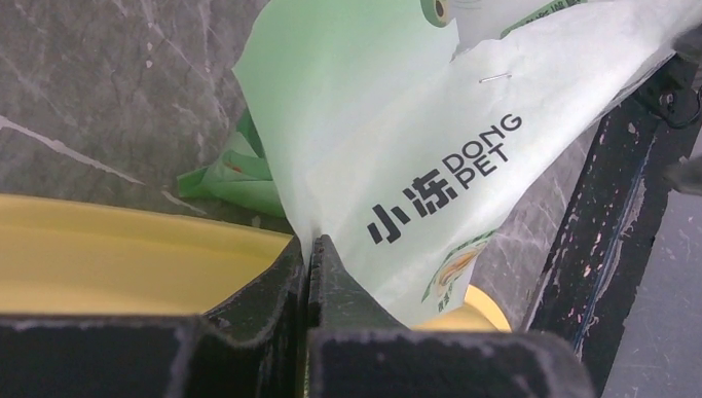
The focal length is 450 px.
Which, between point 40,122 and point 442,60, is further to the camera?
point 40,122

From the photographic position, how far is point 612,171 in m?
0.436

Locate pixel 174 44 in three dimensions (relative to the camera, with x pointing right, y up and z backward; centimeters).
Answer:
(-11.3, 9.8, -27.4)

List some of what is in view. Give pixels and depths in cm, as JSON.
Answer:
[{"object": "bag", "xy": [432, 124], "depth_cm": 16.1}]

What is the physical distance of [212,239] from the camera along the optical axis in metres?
0.212

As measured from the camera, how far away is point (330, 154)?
145 mm

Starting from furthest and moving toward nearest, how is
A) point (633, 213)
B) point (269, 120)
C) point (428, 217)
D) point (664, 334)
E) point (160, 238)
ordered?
point (664, 334) → point (633, 213) → point (160, 238) → point (428, 217) → point (269, 120)

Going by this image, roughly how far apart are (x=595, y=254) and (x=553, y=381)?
45.8 cm

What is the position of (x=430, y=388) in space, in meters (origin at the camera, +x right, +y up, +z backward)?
(0.006, -0.013, -0.032)

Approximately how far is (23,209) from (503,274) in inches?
13.68

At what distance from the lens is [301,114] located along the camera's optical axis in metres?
0.135

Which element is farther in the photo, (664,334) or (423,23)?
(664,334)

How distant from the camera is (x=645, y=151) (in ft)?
1.488

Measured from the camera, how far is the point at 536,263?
405 millimetres

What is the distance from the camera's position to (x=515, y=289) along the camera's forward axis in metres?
0.397

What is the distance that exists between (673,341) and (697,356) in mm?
46

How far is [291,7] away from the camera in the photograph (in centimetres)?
13.3
